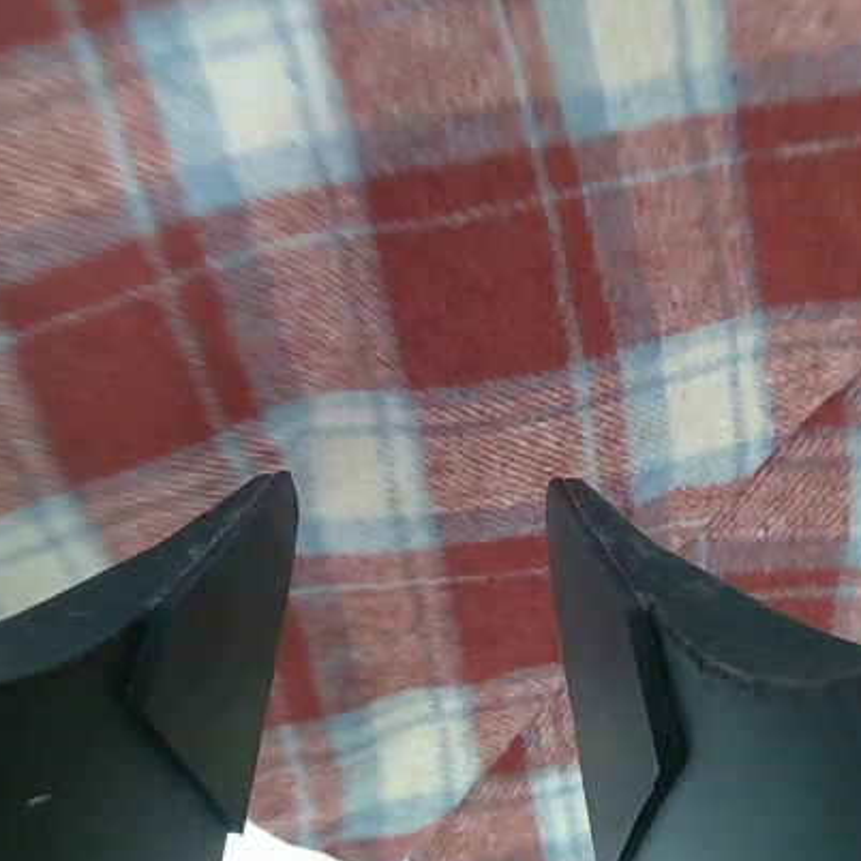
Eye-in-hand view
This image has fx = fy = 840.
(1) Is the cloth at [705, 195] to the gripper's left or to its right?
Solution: Right, I think.
